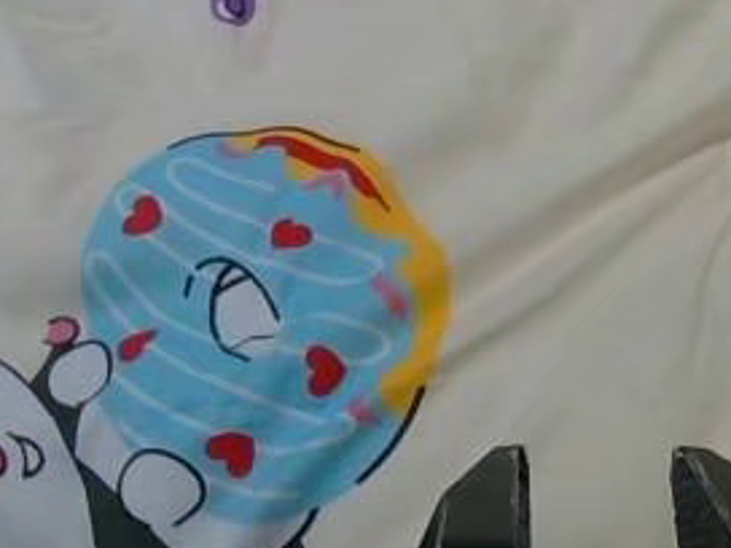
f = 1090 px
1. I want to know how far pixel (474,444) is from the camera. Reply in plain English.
Relative to the camera, pixel (474,444) sits at a depth of 317 mm.
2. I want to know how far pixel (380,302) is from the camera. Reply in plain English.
Relative to the camera, pixel (380,302) sits at a depth of 347 mm.
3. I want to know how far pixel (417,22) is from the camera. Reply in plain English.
Relative to the camera, pixel (417,22) sits at a depth of 411 mm.
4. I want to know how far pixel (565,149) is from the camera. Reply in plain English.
Relative to the camera, pixel (565,149) sits at a depth of 370 mm.
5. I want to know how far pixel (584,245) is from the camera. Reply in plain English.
Relative to the camera, pixel (584,245) sits at a depth of 349 mm.
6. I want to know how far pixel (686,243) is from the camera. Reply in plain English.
Relative to the camera, pixel (686,243) sits at a depth of 341 mm.
